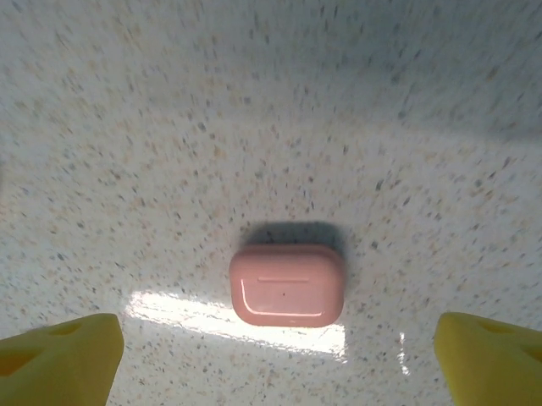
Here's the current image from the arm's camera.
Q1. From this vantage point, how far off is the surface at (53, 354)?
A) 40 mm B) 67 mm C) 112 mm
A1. B) 67 mm

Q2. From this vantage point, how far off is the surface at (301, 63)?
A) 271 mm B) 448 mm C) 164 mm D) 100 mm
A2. C) 164 mm

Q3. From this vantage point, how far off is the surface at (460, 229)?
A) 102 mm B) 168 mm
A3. B) 168 mm

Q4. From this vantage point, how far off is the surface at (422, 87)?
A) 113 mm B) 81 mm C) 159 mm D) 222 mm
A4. C) 159 mm

